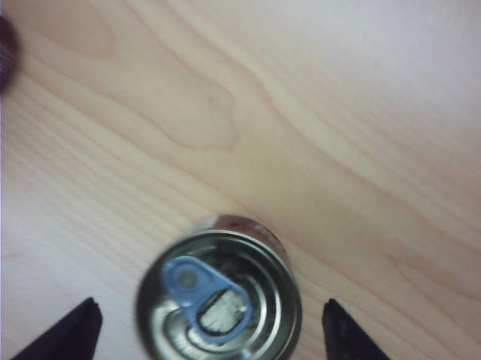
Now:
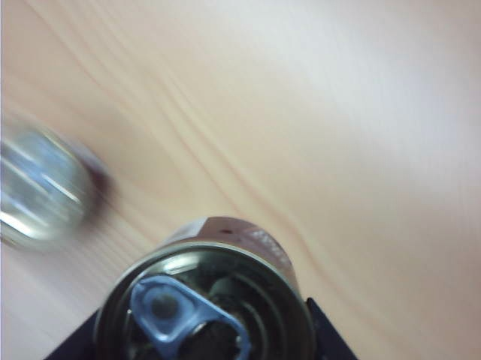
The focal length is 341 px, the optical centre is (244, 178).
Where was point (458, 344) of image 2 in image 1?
[459, 195]
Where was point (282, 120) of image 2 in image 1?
out of view
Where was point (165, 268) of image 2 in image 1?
moved
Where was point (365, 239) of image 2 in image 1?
[332, 70]
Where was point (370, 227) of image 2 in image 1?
[337, 53]
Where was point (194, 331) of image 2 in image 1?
moved
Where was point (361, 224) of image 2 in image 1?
[326, 50]
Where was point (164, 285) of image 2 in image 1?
moved
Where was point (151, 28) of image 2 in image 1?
out of view
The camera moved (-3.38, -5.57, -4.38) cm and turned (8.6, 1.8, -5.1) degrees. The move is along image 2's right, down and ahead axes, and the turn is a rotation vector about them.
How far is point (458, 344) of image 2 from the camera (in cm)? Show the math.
Match in image 1: (459, 195)
Lens distortion: small
Corrected for the turn = (459, 195) rotated by (-8.6, -1.8, 5.1) degrees = (444, 265)
Shift in y = 265 - 344 = -79 px
Pixels from centre = 265 - 178 = 87 px
Depth = (focal length * move down - pixels from centre * move ahead) / shift = (341 * (-5.57) - 87 * (-4.38)) / (-79) = (-1899.37 - (-381.06)) / (-79) = -1518.31 / (-79) = 19.2 cm
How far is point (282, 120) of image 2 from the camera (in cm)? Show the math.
Match in image 1: out of view, so can't triangulate
Estimated depth: about 20.3 cm
